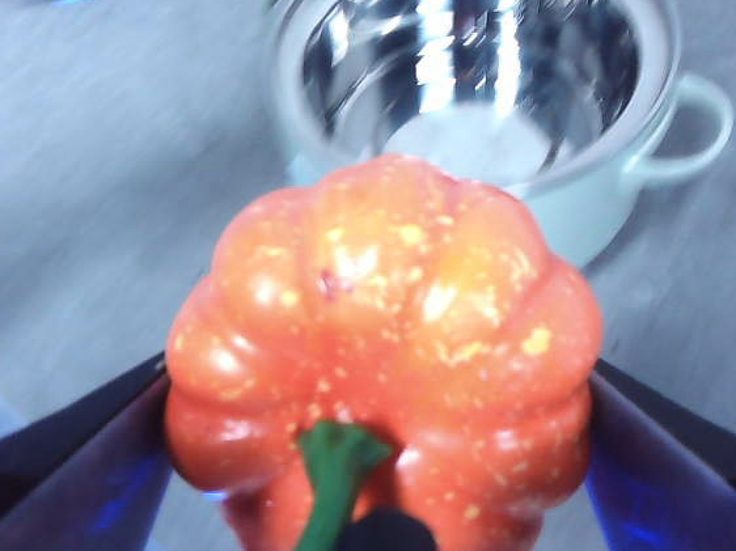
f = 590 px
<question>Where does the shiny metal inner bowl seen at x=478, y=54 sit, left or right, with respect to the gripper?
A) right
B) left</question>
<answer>A</answer>
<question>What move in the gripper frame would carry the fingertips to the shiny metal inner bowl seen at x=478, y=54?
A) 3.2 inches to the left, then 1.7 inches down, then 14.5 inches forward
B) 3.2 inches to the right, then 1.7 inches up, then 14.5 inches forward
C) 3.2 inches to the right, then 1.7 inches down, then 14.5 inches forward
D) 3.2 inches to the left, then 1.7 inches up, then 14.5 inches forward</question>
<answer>B</answer>
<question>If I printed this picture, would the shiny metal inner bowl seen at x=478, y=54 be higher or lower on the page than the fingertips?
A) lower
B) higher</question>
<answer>B</answer>
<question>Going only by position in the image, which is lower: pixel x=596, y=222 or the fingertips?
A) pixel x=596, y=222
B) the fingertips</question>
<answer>B</answer>
